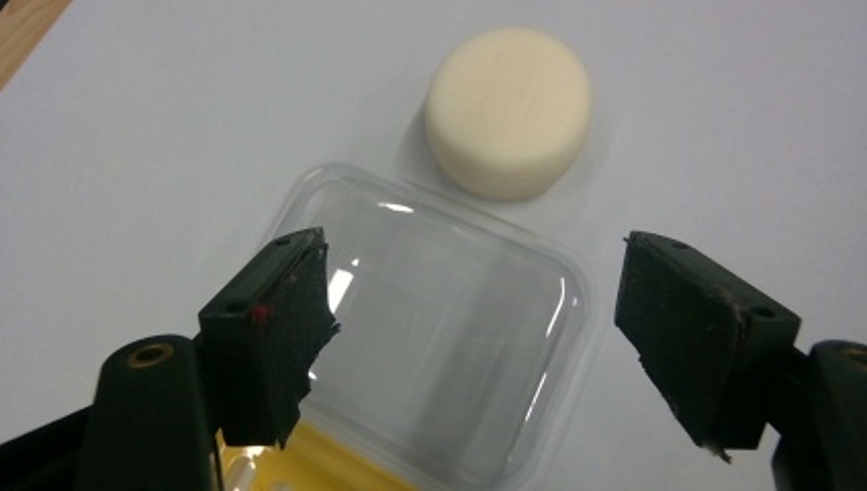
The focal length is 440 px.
> Not the length, the width: how wide is the round cream soap bar seen at (508, 107) (m)? Answer in JSON.
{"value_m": 0.06}
